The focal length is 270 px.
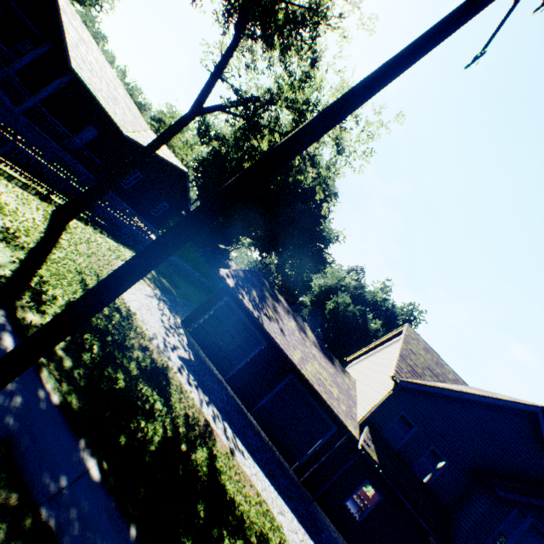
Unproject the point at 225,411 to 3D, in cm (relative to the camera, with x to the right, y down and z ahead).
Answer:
(-196, 592, 1152)

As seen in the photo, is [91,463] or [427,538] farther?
[427,538]

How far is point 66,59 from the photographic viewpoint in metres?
13.6

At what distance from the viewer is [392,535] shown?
12672mm

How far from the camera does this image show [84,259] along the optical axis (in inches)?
407

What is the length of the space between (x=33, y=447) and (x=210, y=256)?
126 ft

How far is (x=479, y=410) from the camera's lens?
45.0 feet

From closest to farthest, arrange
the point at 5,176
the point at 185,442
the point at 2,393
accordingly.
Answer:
the point at 2,393 < the point at 185,442 < the point at 5,176

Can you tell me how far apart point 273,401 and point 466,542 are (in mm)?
9826

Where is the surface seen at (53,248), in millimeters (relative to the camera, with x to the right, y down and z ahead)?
(-7035, -751, 8742)

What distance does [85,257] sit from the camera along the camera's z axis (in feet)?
35.0

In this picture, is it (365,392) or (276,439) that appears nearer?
(276,439)

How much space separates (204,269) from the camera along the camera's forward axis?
37.2 meters

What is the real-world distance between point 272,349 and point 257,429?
3.86 meters

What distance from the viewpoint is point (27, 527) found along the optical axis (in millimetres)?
3260

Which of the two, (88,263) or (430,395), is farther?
(430,395)

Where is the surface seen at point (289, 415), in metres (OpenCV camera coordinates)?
(0.90, 7.41, 14.07)

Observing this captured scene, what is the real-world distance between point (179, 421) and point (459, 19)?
9.92 metres

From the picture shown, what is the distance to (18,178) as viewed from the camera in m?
10.6

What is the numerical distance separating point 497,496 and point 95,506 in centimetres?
1603

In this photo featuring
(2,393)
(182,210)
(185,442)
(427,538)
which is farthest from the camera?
(182,210)

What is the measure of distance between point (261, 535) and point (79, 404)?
600cm

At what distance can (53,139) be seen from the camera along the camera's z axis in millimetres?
16281
